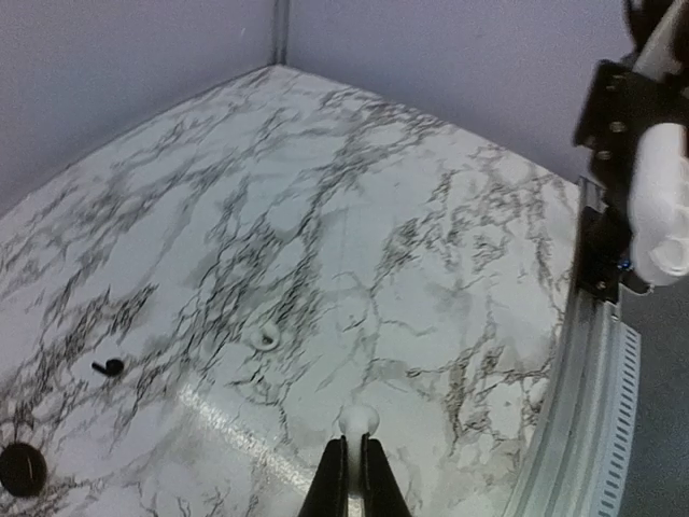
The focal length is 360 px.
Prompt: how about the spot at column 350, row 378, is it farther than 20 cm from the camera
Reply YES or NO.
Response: YES

